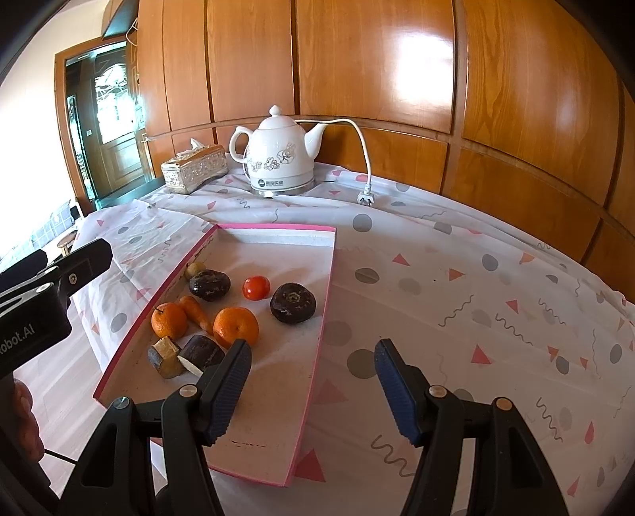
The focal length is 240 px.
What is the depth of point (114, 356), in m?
0.168
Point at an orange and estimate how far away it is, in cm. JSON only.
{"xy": [234, 323], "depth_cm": 19.9}
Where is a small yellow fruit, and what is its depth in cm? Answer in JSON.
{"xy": [195, 267], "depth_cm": 27.7}
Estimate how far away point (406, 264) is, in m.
0.315
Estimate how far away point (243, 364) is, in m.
0.102
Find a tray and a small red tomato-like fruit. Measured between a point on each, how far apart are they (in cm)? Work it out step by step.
Tray: pixel (258, 447), depth ≈ 14.8 cm
Small red tomato-like fruit: pixel (256, 287), depth ≈ 25.1 cm
Gap across the image ≈ 11.7 cm
Depth gap = 25.1 - 14.8 = 10.3 cm
Total distance = √(gap across the image² + depth gap²) = √(11.7² + 10.3²) = 15.6 cm
